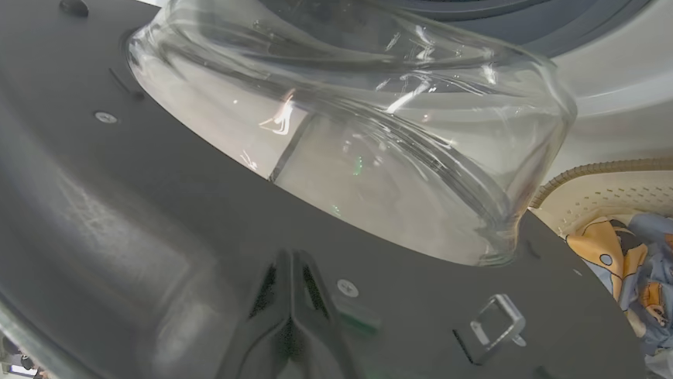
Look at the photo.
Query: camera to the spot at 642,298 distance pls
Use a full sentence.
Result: Along the camera's viewing axis, the spot at 642,298 is 16.4 in out.
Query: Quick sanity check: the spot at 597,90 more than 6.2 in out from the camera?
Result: yes
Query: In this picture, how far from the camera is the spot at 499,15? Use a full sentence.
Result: In camera coordinates, the spot at 499,15 has a depth of 15.4 in.
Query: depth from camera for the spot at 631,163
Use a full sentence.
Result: The spot at 631,163 appears at a camera distance of 17.1 in.
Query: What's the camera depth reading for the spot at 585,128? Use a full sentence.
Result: In this image, the depth of the spot at 585,128 is roughly 16.1 in.
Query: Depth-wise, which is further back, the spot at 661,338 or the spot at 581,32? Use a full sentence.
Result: Between the spot at 661,338 and the spot at 581,32, the object deeper in the scene is the spot at 661,338.
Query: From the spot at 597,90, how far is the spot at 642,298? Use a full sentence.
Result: Measured in 3D, the distance from the spot at 597,90 to the spot at 642,298 is 8.5 in.
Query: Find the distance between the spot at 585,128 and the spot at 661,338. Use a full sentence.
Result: The spot at 661,338 lies at a distance from the spot at 585,128 of about 8.7 in.
